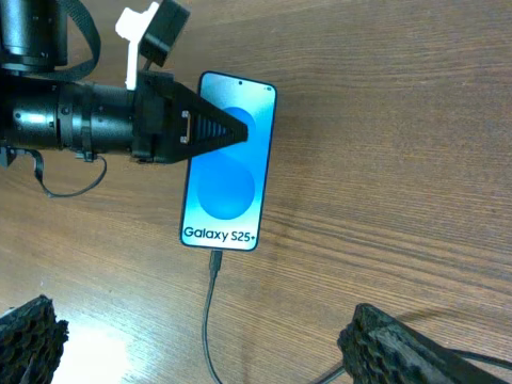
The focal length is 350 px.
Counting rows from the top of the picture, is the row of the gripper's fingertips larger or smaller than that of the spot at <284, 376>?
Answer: smaller
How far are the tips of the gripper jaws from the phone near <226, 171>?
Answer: approximately 22.6 cm
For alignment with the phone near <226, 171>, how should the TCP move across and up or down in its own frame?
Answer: 1.7 cm to the right, 4.3 cm down
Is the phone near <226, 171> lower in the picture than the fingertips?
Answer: no
